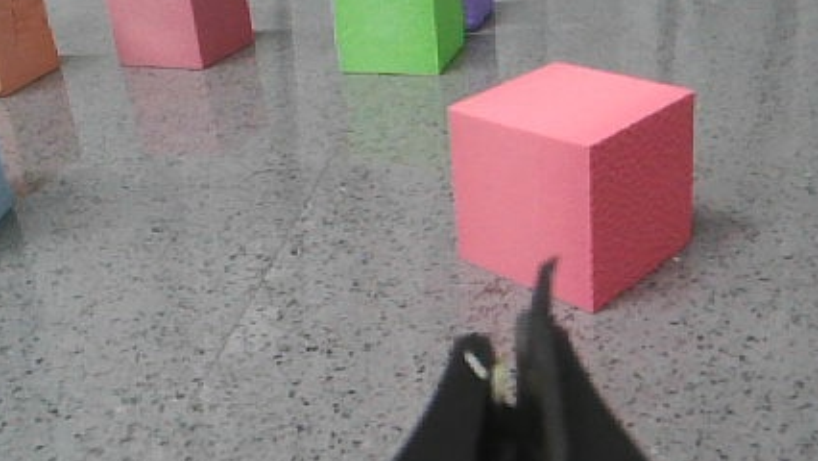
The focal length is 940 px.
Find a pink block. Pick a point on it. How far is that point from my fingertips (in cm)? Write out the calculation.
Where the fingertips would meet: pixel (514, 402), depth ≈ 11.7 cm
Pink block: pixel (571, 158), depth ≈ 28.7 cm
Forward = object depth - fingertip depth = 28.7 - 11.7 = 17.0 cm
Right of the fingertips ≈ 1.8 cm
Down from the fingertips ≈ -2.8 cm
Straight-line distance = √(forward² + right² + down²) = √(17.0² + 1.8² + (-2.8)²) = 17.3 cm
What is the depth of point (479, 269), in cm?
33.5
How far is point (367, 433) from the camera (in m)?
0.258
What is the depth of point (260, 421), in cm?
26.6
